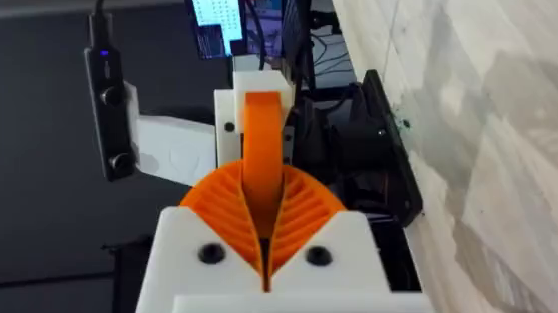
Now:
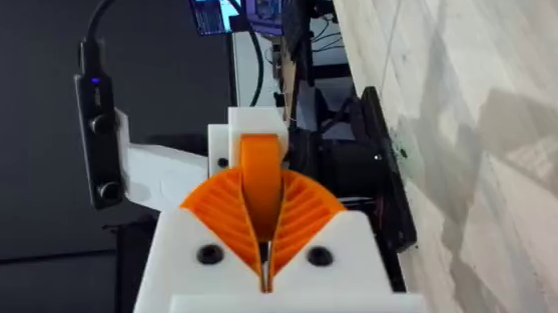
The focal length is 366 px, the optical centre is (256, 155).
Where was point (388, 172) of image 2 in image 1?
[391, 145]
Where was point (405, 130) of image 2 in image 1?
[407, 101]
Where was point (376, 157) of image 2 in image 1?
[379, 132]
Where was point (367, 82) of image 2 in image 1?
[367, 66]
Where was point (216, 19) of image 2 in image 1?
[218, 43]
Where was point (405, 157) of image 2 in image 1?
[408, 127]
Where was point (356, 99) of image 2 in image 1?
[358, 85]
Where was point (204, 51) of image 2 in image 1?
[206, 75]
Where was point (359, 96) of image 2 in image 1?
[360, 82]
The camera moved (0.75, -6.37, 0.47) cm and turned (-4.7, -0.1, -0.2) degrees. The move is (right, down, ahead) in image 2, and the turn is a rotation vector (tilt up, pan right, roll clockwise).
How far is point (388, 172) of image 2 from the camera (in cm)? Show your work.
Match in image 1: (391, 145)
Lens distortion: small
Corrected for the turn = (391, 145) rotated by (4.7, 0.1, 0.2) degrees = (393, 115)
Parallax in y = 115 - 172 = -57 px
Pixels from centre = 115 - 155 = -40 px
Depth = (focal length × move down - pixels from centre × move ahead) / parallax = (366 × (-6.37) - (-40) × 0.47) / (-57) = (-2331.42 - (-18.8)) / (-57) = -2312.62 / (-57) = 40.6 cm
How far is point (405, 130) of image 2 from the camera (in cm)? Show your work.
Match in image 1: (407, 101)
Lens distortion: small
Corrected for the turn = (407, 101) rotated by (4.7, 0.1, 0.2) degrees = (410, 70)
Parallax in y = 70 - 130 = -60 px
Pixels from centre = 70 - 155 = -85 px
Depth = (focal length × move down - pixels from centre × move ahead) / parallax = (366 × (-6.37) - (-85) × 0.47) / (-60) = (-2331.42 - (-39.95)) / (-60) = -2291.47 / (-60) = 38.2 cm
